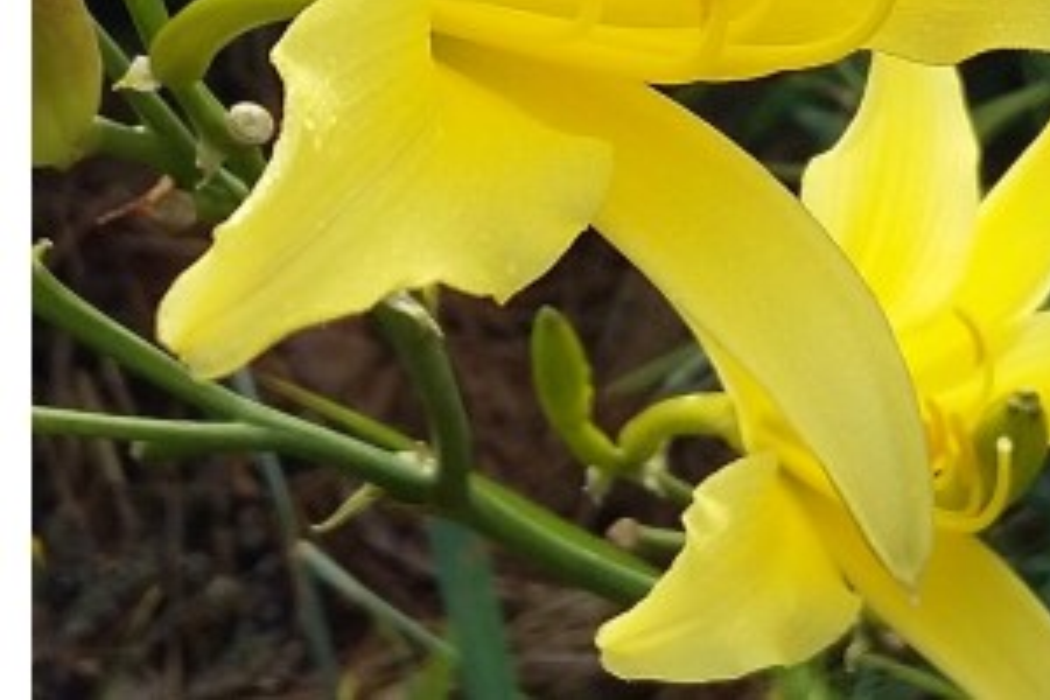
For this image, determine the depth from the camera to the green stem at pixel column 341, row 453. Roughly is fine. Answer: 15 inches
